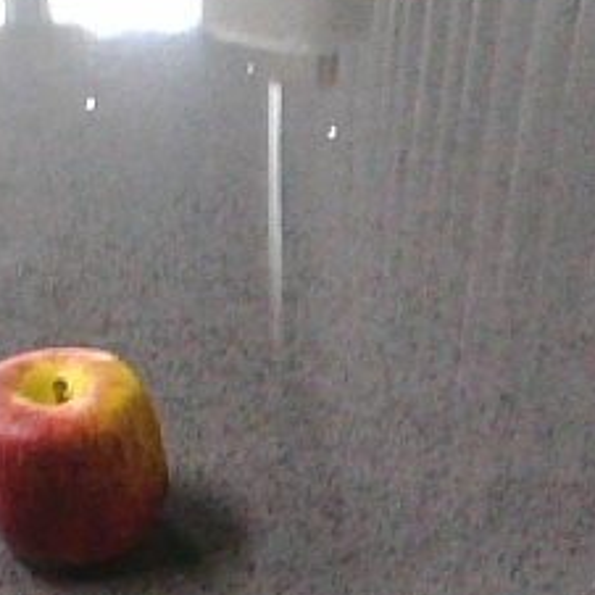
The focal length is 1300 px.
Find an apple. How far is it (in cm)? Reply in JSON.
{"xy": [59, 433], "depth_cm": 42.2}
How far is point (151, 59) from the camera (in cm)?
98.0
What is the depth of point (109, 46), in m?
1.010
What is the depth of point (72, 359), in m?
0.448
